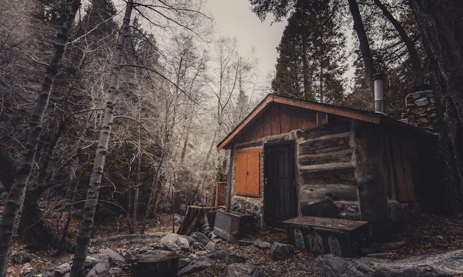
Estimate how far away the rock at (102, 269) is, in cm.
410.9
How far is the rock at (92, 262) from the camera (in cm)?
428.9
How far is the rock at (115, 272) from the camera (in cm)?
404.3
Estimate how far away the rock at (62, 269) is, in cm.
442.6
